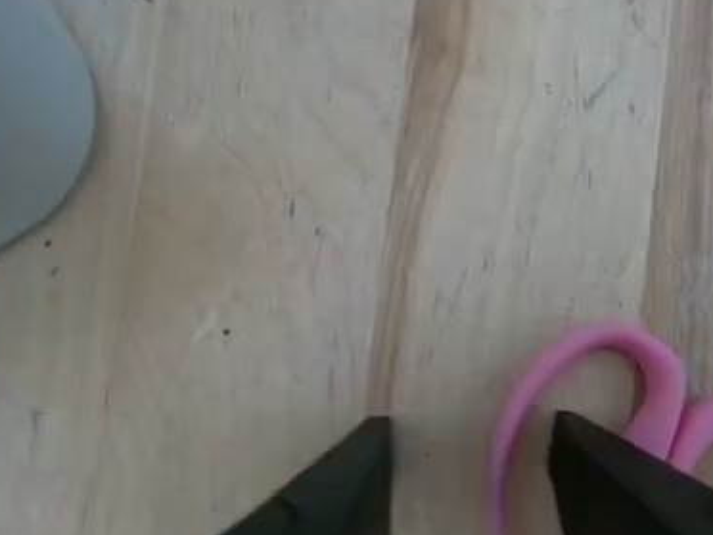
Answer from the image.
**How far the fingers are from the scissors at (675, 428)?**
3.4 centimeters.

